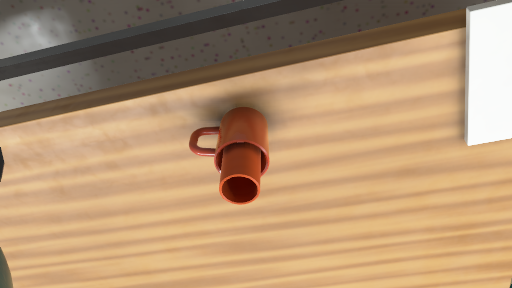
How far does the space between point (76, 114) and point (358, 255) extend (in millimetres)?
515

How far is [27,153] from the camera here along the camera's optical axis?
699mm

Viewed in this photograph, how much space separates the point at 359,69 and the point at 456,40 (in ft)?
0.39

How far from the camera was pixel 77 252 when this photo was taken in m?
0.83

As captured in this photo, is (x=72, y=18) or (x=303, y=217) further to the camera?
(x=72, y=18)

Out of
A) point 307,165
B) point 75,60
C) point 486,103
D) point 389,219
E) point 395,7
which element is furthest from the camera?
point 395,7

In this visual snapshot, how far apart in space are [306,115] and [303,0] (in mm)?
532

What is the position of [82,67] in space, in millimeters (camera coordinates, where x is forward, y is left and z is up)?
(1526, 559, 246)

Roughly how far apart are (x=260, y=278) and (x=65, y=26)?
101.9cm

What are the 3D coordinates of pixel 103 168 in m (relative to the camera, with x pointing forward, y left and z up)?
(0.714, 0.230, -0.037)

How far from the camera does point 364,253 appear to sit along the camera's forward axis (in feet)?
2.69

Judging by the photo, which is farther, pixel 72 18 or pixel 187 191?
pixel 72 18

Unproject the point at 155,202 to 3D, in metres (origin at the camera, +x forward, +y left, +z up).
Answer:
(0.755, 0.160, -0.093)

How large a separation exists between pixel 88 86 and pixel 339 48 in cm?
117.2

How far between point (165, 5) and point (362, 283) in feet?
3.16

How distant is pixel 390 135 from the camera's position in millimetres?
666

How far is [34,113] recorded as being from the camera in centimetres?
67.8

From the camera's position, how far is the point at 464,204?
0.74 metres

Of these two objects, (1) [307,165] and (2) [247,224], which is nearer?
(1) [307,165]

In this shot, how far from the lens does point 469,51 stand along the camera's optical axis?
1.873 feet

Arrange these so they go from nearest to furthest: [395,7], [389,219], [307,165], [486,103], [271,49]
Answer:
[486,103], [307,165], [389,219], [395,7], [271,49]

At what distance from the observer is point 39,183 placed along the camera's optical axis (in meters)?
0.73

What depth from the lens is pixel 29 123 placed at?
666 millimetres
